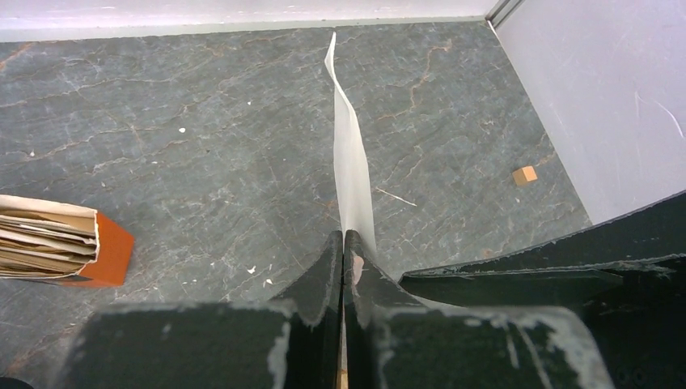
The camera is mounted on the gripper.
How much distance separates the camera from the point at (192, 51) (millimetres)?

I'd estimate 494 millimetres.

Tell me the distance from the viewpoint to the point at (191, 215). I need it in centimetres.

Maybe 42.5 centimetres.

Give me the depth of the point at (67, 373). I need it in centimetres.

About 3.0 centimetres from the camera.

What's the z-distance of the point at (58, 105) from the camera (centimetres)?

Depth: 41.5 centimetres.

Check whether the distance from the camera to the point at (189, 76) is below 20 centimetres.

nope

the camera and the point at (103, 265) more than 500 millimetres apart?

nope

